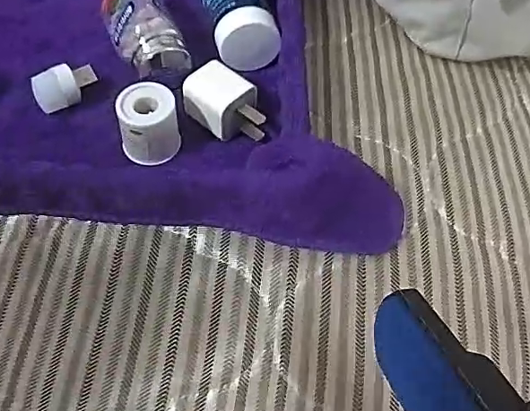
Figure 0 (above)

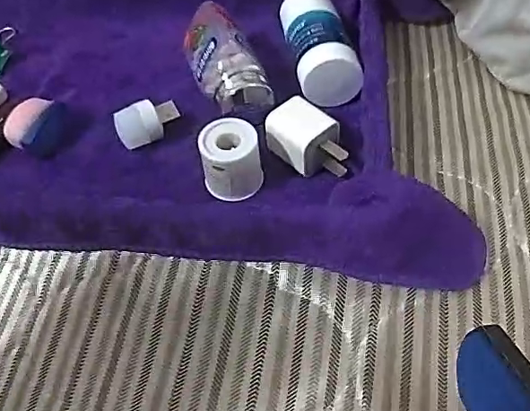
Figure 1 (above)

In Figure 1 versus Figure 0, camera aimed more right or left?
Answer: left
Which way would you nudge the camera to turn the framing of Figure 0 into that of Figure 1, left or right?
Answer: left
